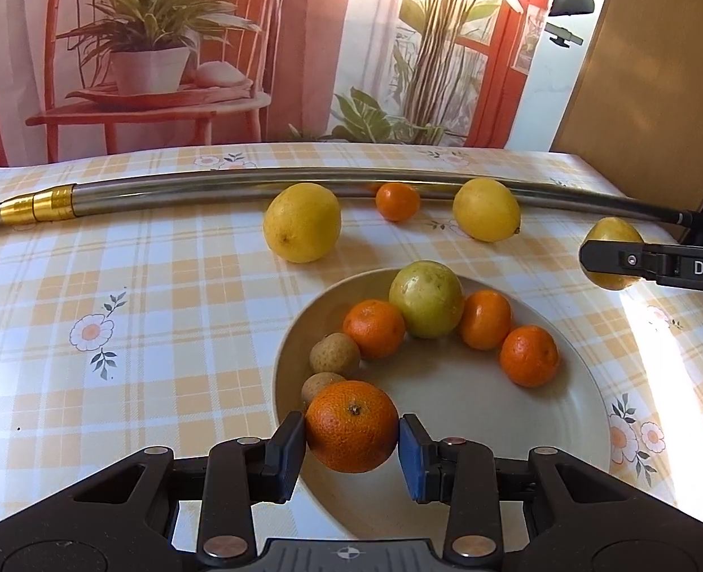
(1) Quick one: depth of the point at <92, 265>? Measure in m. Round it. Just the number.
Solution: 0.27
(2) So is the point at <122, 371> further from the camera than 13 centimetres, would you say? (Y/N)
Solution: Y.
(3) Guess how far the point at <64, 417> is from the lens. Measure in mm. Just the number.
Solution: 186
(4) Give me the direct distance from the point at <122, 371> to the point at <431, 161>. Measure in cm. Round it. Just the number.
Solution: 41
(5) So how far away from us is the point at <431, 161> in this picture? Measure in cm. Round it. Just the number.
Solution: 49
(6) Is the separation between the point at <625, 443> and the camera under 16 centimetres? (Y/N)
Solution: N.
